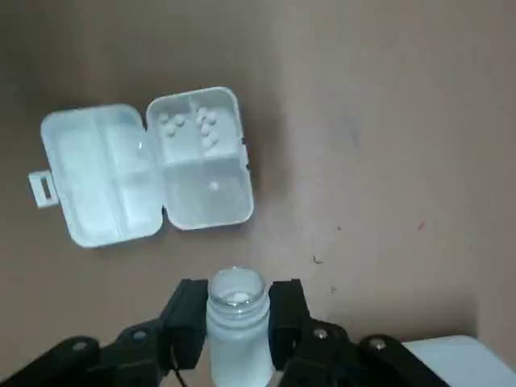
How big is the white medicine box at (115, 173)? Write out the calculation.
True size ~ 16.4 cm
Endpoints: (31, 186), (246, 153)
Apparent size = sqrt((246 - 31)**2 + (186 - 153)**2) = 218 px
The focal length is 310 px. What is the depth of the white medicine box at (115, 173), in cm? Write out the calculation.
Depth = focal length * true size / apparent size = 310 * 16.4 / 218 = 23.3 cm
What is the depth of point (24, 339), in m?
0.30
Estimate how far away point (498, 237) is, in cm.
29.6
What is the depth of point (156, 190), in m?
0.26
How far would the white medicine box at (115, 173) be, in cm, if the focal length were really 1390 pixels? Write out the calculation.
Depth = focal length * true size / apparent size = 1390 * 16.4 / 218 = 104.6 cm
